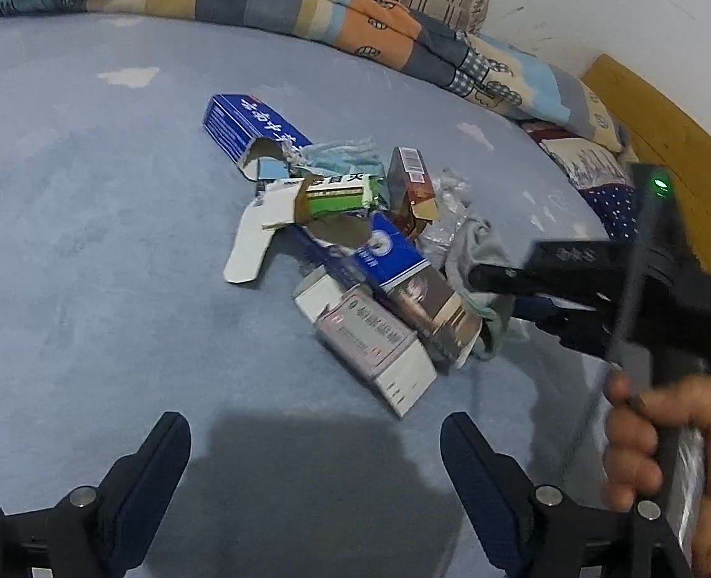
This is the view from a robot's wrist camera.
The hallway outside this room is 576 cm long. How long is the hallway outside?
576 cm

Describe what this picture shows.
A pile of opened cardboard boxes and crumpled bits of cloth and plastic lies on a blue sheet, with gripper jaws at the bottom and a hand holding a black device on the right.

Estimate depth: the blue bed sheet at (37, 286).
The image puts the blue bed sheet at (37, 286) at a depth of 6.4 inches.

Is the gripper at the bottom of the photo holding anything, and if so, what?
No, nothing between its jaws.

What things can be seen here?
There are several small boxes, a green packet, a greyish cloth, clear plastic, a blue sheet, patterned bedding, black gripper jaws, and a hand with a black device.

I'd like to know which is nearer the camera: the torn blue box at (249, 133) or the blue-and-white carton at (389, 254).
Of the torn blue box at (249, 133) and the blue-and-white carton at (389, 254), the shallower in depth is the blue-and-white carton.

How far away from the viewer does the red-brown box at (411, 180) sit?
Seen from the camera, the red-brown box at (411, 180) lies at a depth of 11.3 inches.

How do point (302, 450) and point (61, 165) compare, which is closer to the camera?
Comparing point (302, 450) and point (61, 165), the smaller distance from the camera belongs to point (302, 450).

